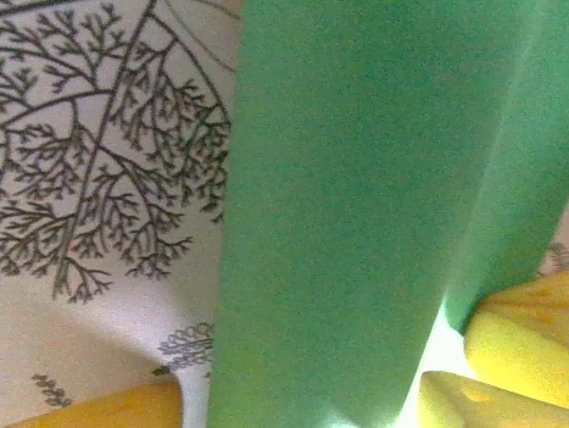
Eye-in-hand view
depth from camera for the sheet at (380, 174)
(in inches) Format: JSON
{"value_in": 3}
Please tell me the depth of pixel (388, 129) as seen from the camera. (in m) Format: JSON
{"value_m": 0.07}
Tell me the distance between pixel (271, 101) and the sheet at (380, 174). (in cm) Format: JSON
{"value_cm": 2}
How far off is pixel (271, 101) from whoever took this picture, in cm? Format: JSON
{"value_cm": 6}
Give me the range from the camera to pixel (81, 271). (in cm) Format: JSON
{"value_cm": 7}
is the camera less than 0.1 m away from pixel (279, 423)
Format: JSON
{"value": true}
